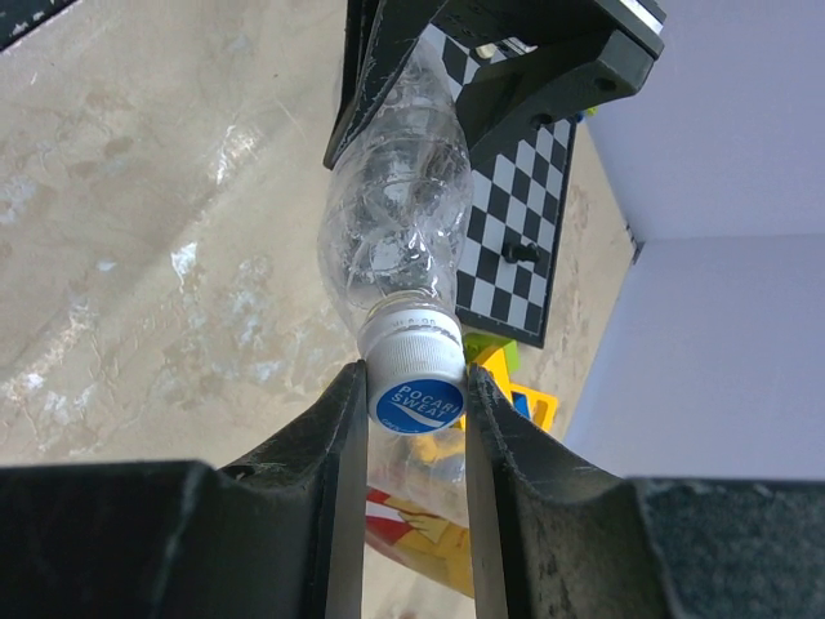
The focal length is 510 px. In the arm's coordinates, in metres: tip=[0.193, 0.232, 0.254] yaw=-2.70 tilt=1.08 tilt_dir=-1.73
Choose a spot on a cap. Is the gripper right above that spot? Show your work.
Cap: pixel (417, 381)
Spot straight below the gripper: (417, 378)
Error right in the image: about -0.008 m
Error up in the image: about 0.002 m
Image right, in the arm's axes = (cos(yaw), sin(yaw)) = (cos(-2.70), sin(-2.70)) = (-0.904, -0.427)
Image up, in the arm's axes = (-sin(yaw), cos(yaw)) = (0.427, -0.904)
Move = error right * image right + error up * image up = -0.008 * (-0.904, -0.427) + 0.002 * (0.427, -0.904) = (0.008, 0.002) m
Goal = tip + move = (0.193, 0.232) + (0.008, 0.002) = (0.201, 0.234) m
Length of the move = sqrt(0.008^2 + 0.002^2) = 0.008 m
Lined up (within 0.02 m)? 0.008 < 0.02, so yes
